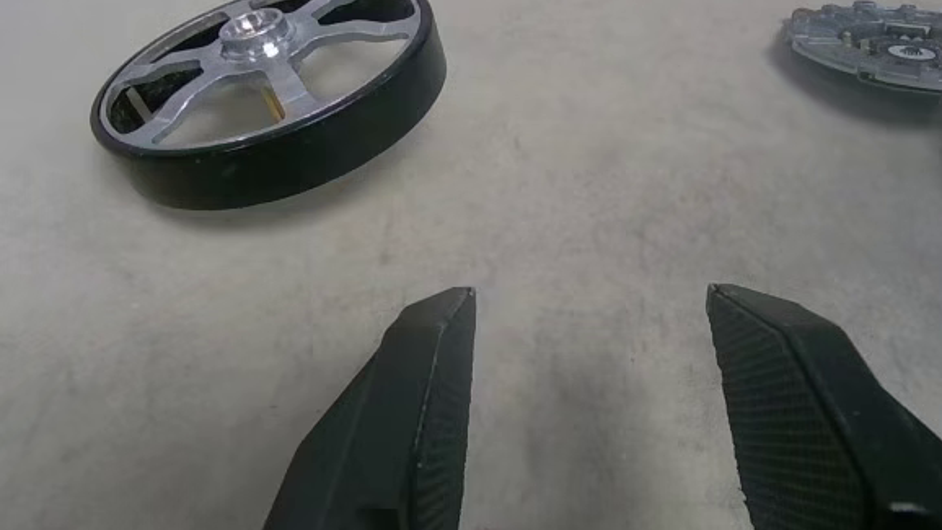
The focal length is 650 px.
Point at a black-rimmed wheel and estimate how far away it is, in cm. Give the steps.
Pixel: (251, 43)
Edge pixels: (110, 151), (438, 36)
Size in pixels = sqrt((438 - 110)^2 + (151 - 36)^2) = 348 px
True size ≈ 8.2 cm
Depth = focal length * true size / size in pixels = 650 * 8.2 / 348 = 15.3 cm
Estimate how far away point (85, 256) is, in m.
0.15
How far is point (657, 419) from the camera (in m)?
0.13
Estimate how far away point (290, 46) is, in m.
0.16
